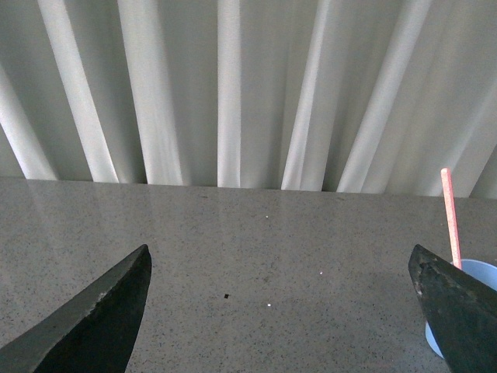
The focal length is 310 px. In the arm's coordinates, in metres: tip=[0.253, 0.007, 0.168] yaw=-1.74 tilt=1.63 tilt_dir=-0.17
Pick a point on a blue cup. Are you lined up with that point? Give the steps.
Blue cup: at (482, 271)
Going straight down, the gripper lands: below the image
Error right in the image ≈ 0.252 m
Error up in the image ≈ 0.178 m
Image right, in the arm's axes = (cos(yaw), sin(yaw)) = (cos(-1.74), sin(-1.74)) = (-0.168, -0.986)
Image up, in the arm's axes = (-sin(yaw), cos(yaw)) = (0.986, -0.168)
Move = error right × image right + error up × image up = 0.252 × (-0.168, -0.986) + 0.178 × (0.986, -0.168) = (0.133, -0.278) m
New position = tip + move = (0.253, 0.007) + (0.133, -0.278) = (0.386, -0.271) m
Distance to move = √(0.133² + (-0.278)²) = 0.308 m
Lined up (within 0.02 m)? 0.308 ≥ 0.02, so no
